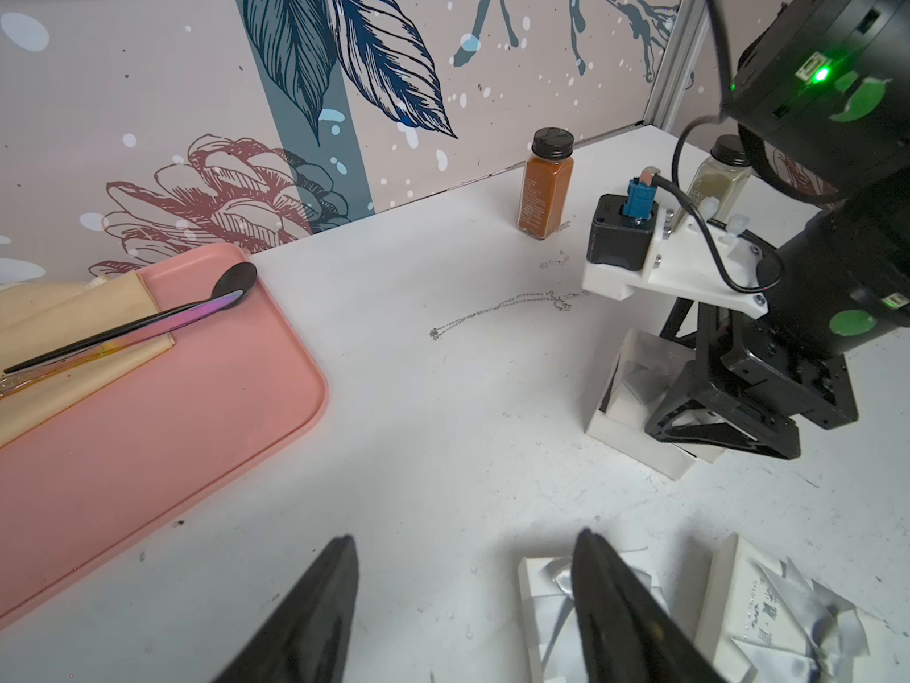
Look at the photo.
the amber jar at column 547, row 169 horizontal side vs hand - Right.
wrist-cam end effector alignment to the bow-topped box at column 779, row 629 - Right 16.3 centimeters, down 12.9 centimeters.
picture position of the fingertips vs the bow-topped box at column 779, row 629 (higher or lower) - Higher.
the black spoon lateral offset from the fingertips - Left 22.5 centimeters.
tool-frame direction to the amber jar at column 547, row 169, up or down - Up.
